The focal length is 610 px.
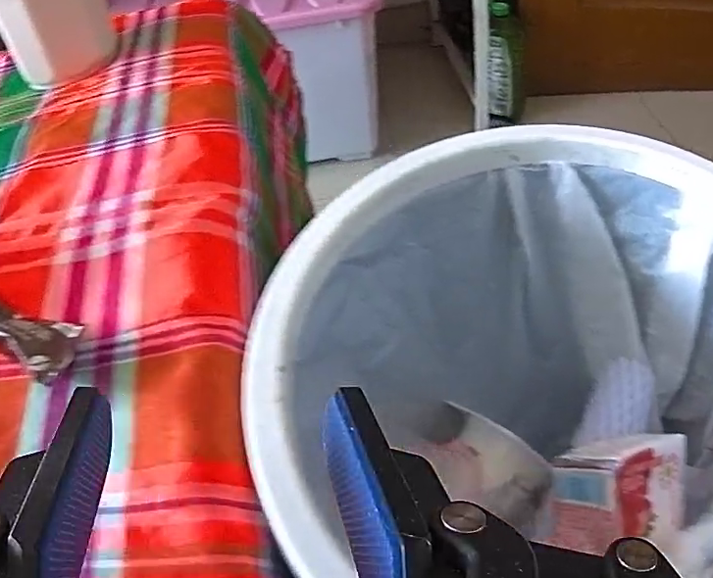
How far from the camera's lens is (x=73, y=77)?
35.5 centimetres

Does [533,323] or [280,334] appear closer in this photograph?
[280,334]

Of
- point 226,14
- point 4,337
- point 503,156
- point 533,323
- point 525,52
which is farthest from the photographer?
point 525,52

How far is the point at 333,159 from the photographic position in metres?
1.09

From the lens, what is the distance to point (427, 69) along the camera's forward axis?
1.29 m

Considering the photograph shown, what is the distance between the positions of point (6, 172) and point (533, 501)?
0.32 meters

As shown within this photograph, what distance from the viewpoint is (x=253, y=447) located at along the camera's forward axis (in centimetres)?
17.2

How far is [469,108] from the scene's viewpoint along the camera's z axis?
118.0cm

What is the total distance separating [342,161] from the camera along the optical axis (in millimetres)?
1092

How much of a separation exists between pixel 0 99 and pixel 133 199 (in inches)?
7.97

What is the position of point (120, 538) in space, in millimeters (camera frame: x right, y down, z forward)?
(-65, 74, 156)

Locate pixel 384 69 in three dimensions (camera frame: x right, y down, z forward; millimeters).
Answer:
(79, -489, 1302)

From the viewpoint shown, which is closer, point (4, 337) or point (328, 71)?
point (4, 337)

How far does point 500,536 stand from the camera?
0.261ft

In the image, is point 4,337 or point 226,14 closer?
point 4,337

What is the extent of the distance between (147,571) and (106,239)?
14.7cm

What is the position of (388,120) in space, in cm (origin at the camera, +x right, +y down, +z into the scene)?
(7.2, -32.8, 116.7)

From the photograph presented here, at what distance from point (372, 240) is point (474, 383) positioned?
105 mm

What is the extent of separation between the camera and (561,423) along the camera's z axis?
325 mm

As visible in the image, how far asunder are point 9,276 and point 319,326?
0.14 m

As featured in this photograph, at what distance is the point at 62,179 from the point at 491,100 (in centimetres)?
97.2

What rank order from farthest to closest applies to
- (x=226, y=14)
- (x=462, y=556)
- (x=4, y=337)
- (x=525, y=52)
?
(x=525, y=52) → (x=226, y=14) → (x=4, y=337) → (x=462, y=556)

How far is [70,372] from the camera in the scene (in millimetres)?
198
